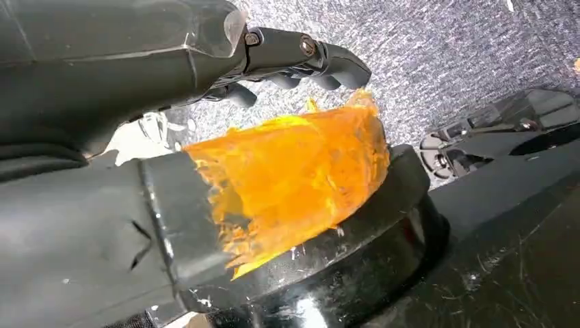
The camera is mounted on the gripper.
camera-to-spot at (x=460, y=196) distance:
14 cm
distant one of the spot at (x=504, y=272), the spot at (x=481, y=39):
the spot at (x=481, y=39)
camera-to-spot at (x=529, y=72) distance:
43 cm
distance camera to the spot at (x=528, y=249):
9 cm
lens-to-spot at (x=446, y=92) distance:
50 cm
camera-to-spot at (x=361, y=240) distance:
8 cm
